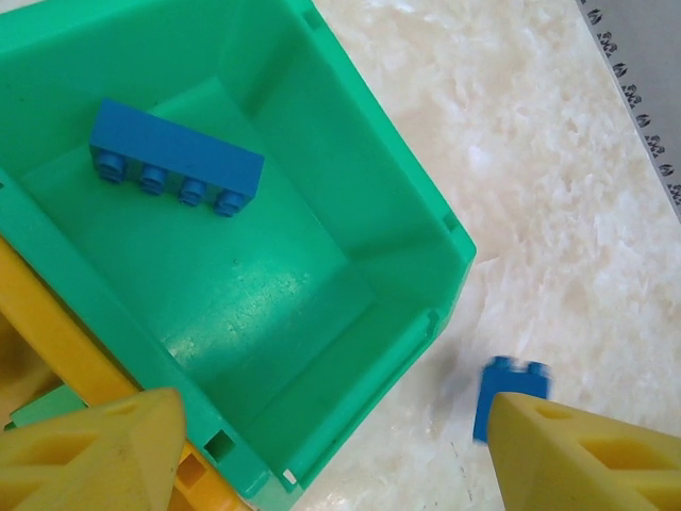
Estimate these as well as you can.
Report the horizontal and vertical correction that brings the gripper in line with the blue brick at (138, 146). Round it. 7 cm to the left, 4 cm up
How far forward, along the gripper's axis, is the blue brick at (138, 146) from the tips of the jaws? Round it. 9 cm
